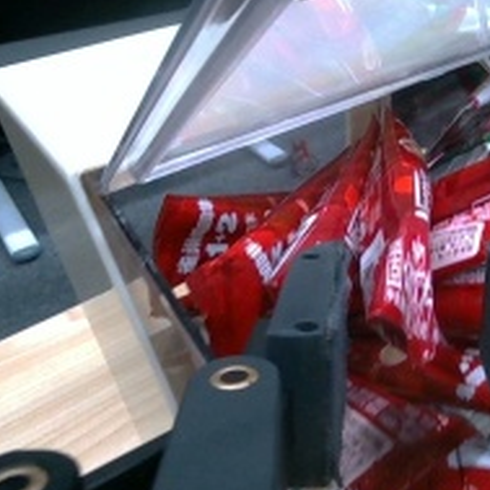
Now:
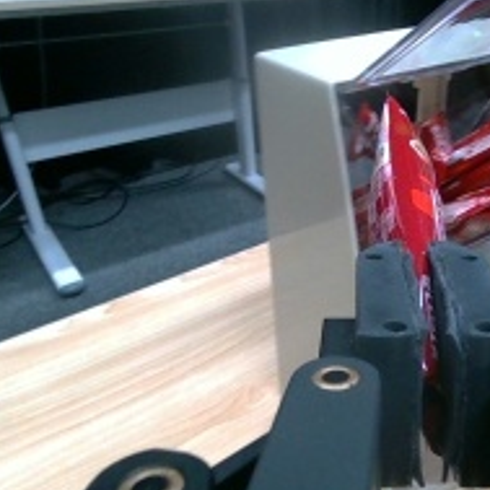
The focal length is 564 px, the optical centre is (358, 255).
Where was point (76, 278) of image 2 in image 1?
[31, 242]
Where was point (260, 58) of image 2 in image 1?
out of view
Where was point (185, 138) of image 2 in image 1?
hidden
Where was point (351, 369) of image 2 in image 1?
on the gripper
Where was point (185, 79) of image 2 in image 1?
[141, 8]
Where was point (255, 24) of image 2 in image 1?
out of view
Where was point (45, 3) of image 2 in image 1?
out of view
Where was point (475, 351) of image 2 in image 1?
on the gripper
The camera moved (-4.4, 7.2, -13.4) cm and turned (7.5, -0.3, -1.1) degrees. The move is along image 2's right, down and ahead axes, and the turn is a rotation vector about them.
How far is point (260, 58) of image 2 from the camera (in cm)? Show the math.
Same point in image 1: out of view, so can't triangulate
Depth ~ 27.9 cm
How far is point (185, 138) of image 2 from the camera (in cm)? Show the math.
Same point in image 1: hidden, so can't triangulate
Depth ~ 220.1 cm
